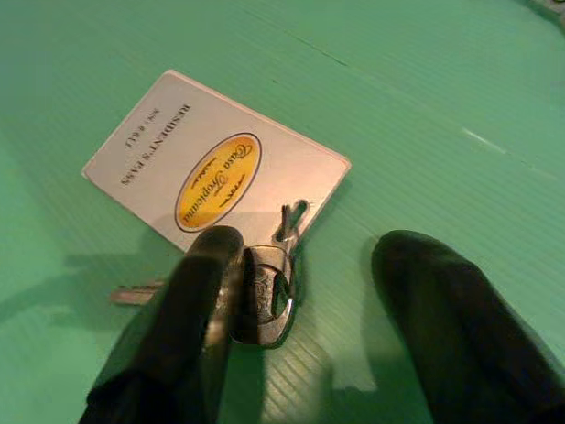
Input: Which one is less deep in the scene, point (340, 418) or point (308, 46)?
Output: Point (340, 418)
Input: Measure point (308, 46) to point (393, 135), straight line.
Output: 0.062 metres
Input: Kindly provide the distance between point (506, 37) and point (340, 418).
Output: 0.161 metres
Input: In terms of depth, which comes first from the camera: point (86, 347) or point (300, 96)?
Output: Point (86, 347)
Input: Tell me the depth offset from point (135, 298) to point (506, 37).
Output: 0.037 metres
